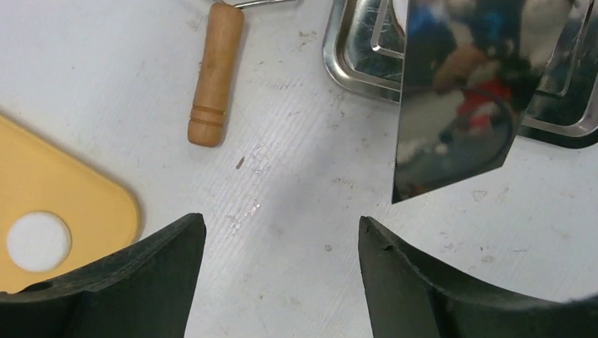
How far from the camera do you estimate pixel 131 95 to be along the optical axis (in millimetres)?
323

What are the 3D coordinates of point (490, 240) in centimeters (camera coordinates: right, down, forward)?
(17.3, 6.5, 32.4)

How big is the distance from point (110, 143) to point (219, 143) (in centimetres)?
10.0

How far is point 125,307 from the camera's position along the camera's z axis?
8.0cm

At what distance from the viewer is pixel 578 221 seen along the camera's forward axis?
12.68 inches

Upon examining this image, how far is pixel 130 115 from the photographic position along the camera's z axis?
0.323 meters

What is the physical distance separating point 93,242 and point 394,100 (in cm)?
29.9

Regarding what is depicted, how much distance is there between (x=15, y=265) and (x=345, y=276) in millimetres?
306

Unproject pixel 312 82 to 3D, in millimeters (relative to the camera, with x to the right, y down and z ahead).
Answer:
(12, -76, 322)

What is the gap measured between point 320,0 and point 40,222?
32.0cm

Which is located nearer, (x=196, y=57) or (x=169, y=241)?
(x=169, y=241)

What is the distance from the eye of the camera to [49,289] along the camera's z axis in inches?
2.76

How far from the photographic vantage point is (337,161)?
0.323 meters

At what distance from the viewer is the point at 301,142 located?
323 mm

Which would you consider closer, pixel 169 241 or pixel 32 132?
pixel 169 241

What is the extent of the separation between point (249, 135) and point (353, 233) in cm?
12.9

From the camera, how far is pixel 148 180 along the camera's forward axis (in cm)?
32.5

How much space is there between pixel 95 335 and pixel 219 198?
0.259m

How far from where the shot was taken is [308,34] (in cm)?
32.1

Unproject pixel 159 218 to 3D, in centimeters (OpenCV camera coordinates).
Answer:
(-12.8, 4.6, 32.5)
